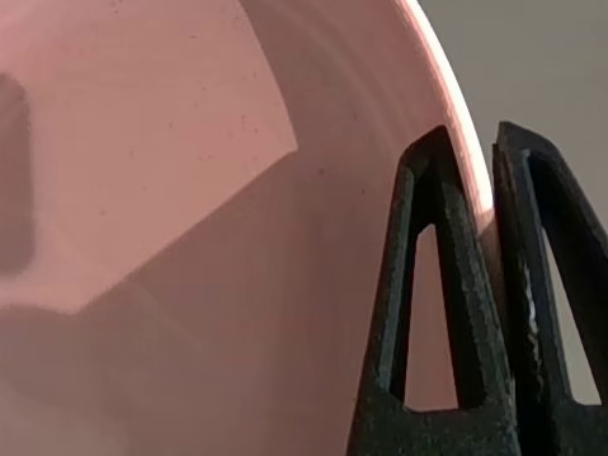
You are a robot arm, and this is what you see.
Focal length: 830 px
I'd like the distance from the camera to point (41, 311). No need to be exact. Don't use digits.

Twenty-three centimetres

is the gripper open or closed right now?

nearly closed, around the rim

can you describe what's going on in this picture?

a smooth pink dish with a curved rim fills most of the view, with patches of light and shadow across it. two black gripper fingers with cutouts reach in from the lower right, one on each side of the rim. a plain greyish surface shows in the top right corner.

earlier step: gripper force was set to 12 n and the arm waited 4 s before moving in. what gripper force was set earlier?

the gripper force was set to 12 n.

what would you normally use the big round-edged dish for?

holding or serving food

